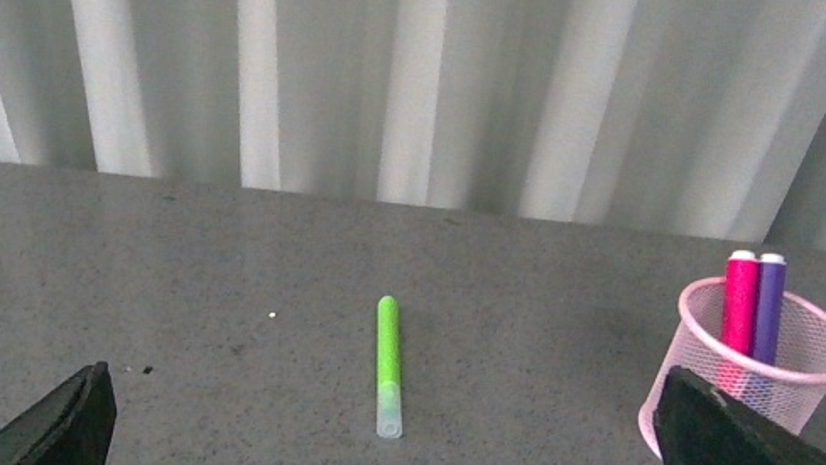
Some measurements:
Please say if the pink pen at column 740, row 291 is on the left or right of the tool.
right
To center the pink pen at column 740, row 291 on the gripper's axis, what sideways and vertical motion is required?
232 millimetres to the right, 141 millimetres down
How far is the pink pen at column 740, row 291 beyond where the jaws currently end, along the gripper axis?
240 millimetres
